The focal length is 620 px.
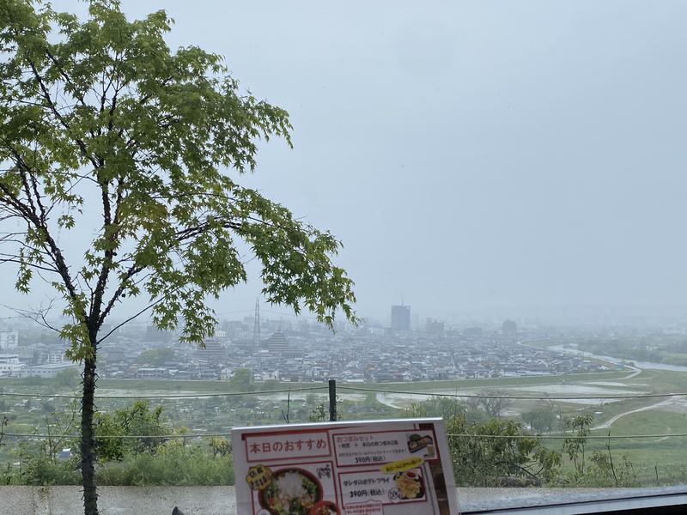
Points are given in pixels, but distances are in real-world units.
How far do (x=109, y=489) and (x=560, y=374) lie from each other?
7.61 ft

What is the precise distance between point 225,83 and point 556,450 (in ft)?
7.88

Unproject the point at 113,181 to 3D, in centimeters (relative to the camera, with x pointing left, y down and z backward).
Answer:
(101, -33, -270)

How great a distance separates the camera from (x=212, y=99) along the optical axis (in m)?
2.78

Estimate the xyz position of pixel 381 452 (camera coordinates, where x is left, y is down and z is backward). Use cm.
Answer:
(-8, 40, -127)

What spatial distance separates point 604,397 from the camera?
10.6ft

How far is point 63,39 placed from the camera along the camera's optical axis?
9.06 feet

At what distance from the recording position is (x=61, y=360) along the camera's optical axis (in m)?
2.70

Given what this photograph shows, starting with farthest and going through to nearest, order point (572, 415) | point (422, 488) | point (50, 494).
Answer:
point (572, 415) → point (50, 494) → point (422, 488)

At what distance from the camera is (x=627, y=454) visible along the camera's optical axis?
304 cm

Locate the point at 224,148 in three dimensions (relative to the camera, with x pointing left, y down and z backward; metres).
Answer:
(0.56, -0.52, -2.92)

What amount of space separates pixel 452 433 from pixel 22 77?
8.37 feet

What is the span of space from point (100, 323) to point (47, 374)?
357 mm

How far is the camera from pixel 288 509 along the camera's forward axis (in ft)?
3.88

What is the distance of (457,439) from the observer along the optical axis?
2.96 m

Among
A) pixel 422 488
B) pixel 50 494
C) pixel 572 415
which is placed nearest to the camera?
pixel 422 488

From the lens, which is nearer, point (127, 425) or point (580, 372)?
point (127, 425)

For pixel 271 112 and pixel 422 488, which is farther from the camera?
pixel 271 112

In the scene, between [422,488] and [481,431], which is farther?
[481,431]

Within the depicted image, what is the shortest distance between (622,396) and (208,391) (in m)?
2.15

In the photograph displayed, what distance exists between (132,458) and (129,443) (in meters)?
0.07

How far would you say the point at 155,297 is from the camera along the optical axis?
2723mm

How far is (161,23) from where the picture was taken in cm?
286
